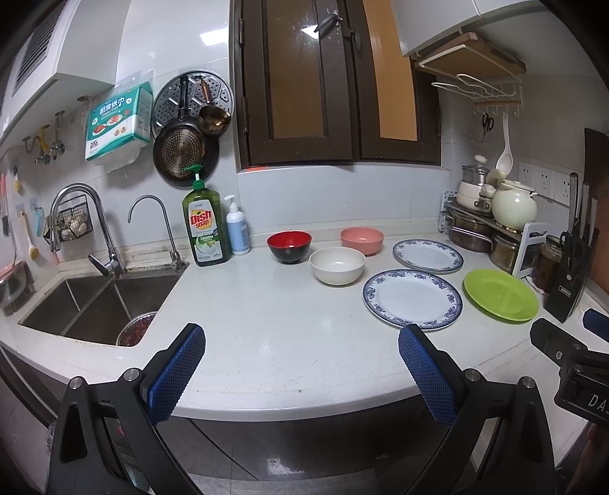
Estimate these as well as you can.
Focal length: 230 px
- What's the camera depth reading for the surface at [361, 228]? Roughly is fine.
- 71 cm
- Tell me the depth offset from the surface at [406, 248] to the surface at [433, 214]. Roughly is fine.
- 11 cm
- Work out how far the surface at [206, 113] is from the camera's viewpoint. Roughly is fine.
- 51 cm
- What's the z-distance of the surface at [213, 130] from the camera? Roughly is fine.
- 55 cm
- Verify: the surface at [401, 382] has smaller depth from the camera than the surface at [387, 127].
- yes
